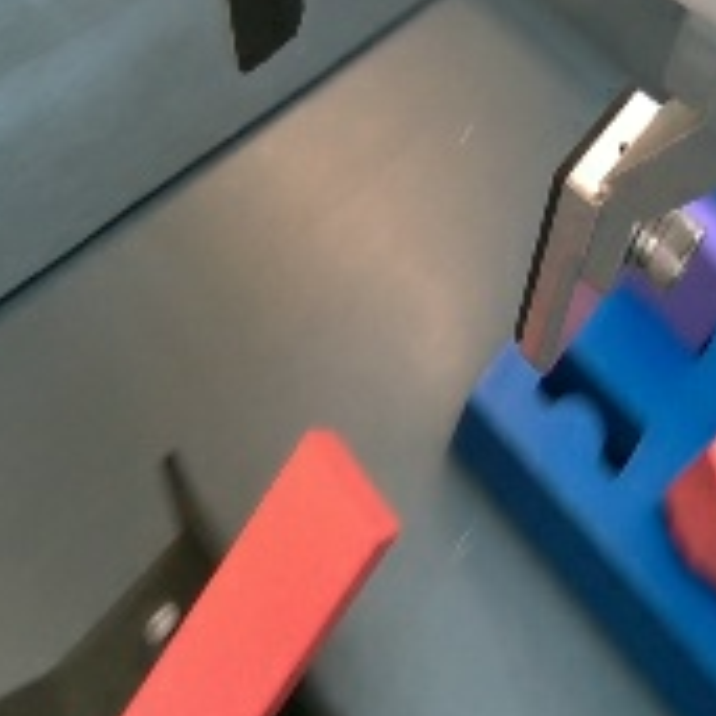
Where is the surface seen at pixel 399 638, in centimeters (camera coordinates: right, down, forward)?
(2.1, 10.3, 33.0)

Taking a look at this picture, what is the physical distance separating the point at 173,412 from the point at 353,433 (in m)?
0.099

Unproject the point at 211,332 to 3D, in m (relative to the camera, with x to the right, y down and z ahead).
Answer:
(-0.085, -0.011, 0.382)

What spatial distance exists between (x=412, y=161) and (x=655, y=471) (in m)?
0.221

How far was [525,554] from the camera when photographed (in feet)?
1.159

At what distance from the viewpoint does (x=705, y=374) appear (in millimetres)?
349

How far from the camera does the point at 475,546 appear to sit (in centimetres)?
35.2

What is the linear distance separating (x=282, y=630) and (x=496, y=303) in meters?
0.232

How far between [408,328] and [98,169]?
201mm

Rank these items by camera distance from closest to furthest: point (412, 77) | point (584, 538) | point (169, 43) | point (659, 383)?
point (584, 538)
point (659, 383)
point (169, 43)
point (412, 77)

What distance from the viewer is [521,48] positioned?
1.676ft

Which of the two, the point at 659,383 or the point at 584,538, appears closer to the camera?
the point at 584,538

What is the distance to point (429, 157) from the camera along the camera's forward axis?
0.455 m

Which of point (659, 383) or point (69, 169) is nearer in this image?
point (659, 383)

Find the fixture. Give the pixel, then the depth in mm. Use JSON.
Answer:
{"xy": [81, 709], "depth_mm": 296}

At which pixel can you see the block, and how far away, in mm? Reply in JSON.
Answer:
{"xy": [236, 634], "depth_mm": 242}

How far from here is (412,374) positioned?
38.7cm

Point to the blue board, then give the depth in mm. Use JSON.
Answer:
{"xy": [634, 529], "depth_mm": 310}

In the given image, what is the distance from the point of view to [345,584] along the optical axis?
22.9cm

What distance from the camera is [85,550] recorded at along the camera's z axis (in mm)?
328
